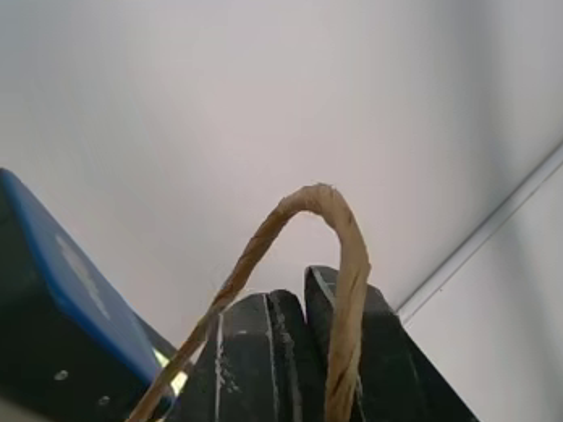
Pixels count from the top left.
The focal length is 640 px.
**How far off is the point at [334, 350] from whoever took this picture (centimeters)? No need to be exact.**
I'd say 6cm.

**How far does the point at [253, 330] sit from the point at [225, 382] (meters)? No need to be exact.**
Estimated: 0.01m.

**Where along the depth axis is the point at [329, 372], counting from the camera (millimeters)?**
I'd estimate 64mm.

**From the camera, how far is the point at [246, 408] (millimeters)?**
Close to 61mm.

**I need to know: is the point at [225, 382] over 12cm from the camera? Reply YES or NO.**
NO.

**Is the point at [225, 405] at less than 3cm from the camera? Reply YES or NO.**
NO.

